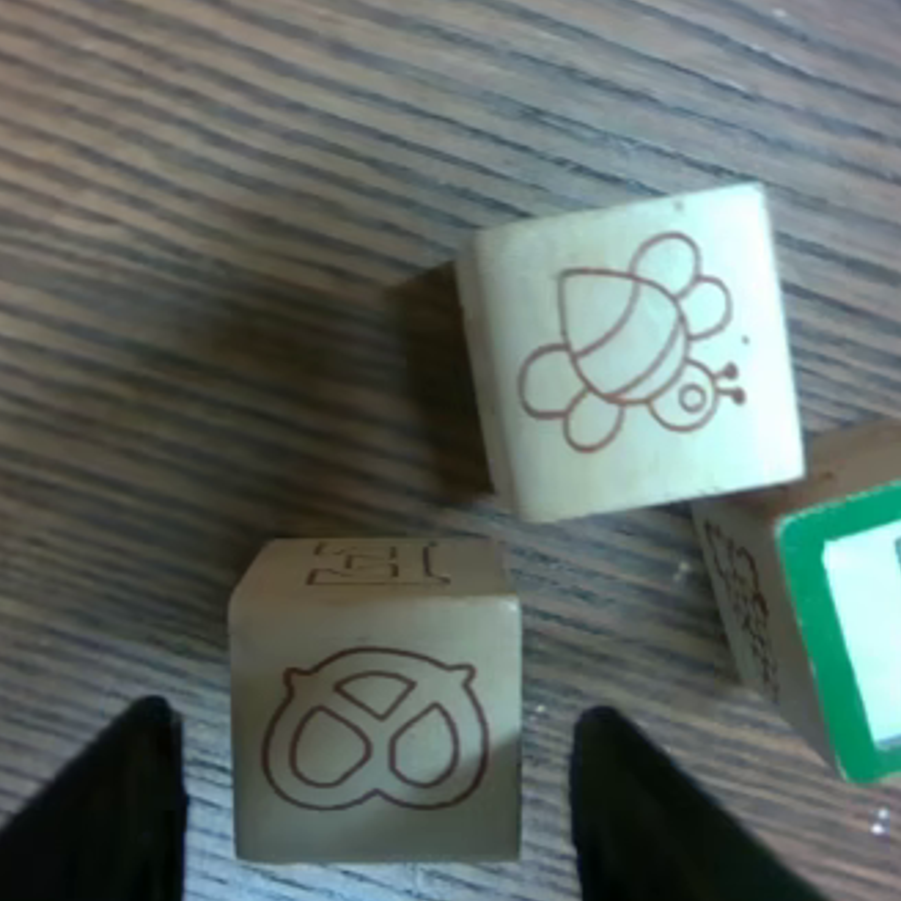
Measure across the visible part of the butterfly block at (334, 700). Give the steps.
True size ≈ 2.8 cm
Opposite edges: (232, 700), (520, 700)
Apparent size = 520 - 232 = 288 px
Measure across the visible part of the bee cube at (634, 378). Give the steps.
True size ≈ 2.9 cm
Opposite edges: (607, 210), (655, 503)
Apparent size = √((655 - 607)² + (503 - 210)²) = 297 px
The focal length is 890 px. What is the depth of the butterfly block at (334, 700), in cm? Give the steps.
Distance from the camera = focal length · true size / apparent size = 890 · 2.8 / 288 = 8.7 cm
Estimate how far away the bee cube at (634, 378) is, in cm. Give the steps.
Distance from the camera = focal length · true size / apparent size = 890 · 2.9 / 297 = 8.7 cm
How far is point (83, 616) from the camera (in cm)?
12.1
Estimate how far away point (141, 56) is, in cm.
11.5
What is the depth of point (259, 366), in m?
0.118
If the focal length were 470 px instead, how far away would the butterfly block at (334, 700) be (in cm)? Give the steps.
Distance from the camera = focal length · true size / apparent size = 470 · 2.8 / 288 = 4.6 cm
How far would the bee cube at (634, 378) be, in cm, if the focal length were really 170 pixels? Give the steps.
Distance from the camera = focal length · true size / apparent size = 170 · 2.9 / 297 = 1.7 cm
